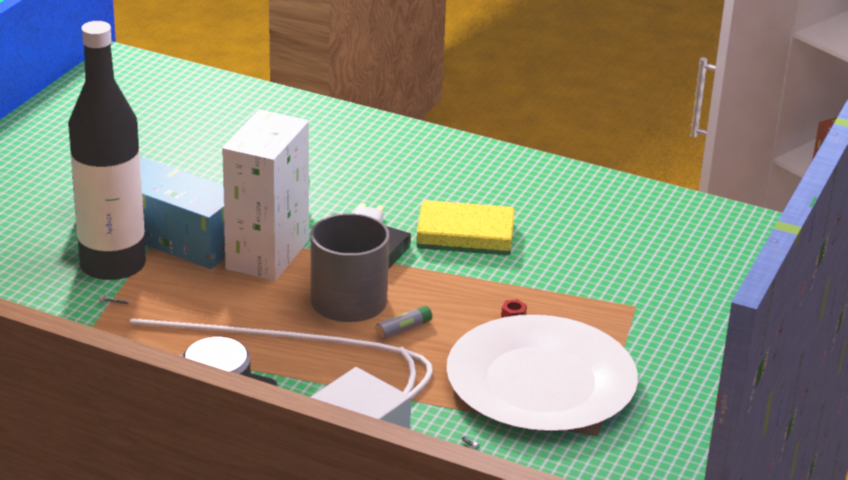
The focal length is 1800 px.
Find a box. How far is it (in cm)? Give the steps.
Location: (266, 194)
Edges: (265, 111), (265, 278)
Size in pixels = 278 - 111 = 167 px
Physical size ≈ 19.1 cm
Distance = focal length * physical size / size in pixels = 1800 * 19.1 / 167 = 205.9 cm
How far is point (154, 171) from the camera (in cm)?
212.6
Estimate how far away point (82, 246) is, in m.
2.049
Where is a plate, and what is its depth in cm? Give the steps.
Location: (542, 372)
Edges: (448, 372), (636, 372)
Size in pixels = 636 - 448 = 188 px
Physical size ≈ 20.1 cm
Distance = focal length * physical size / size in pixels = 1800 * 20.1 / 188 = 192.4 cm
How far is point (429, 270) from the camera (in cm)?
209.7
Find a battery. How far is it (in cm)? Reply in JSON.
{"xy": [404, 322], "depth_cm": 198.2}
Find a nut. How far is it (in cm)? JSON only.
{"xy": [513, 308], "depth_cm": 203.0}
